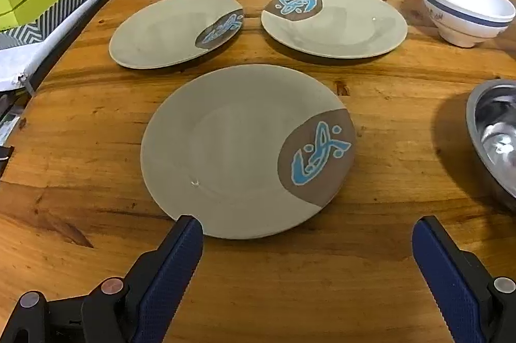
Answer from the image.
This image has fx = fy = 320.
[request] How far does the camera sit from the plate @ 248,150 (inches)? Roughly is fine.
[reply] Approximately 9 in.
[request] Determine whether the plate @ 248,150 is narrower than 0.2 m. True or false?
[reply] True.
